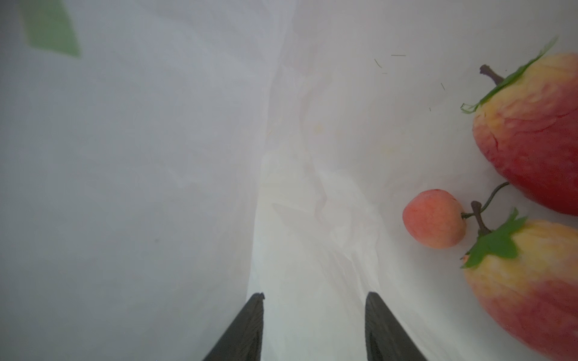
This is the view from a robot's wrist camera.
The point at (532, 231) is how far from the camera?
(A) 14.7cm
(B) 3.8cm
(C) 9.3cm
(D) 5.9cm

(C)

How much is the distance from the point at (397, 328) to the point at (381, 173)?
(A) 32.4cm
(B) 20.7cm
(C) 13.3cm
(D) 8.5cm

(C)

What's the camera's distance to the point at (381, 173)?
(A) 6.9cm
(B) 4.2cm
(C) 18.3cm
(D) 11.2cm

(C)

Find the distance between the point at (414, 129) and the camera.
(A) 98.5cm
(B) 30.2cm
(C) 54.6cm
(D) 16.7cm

(D)

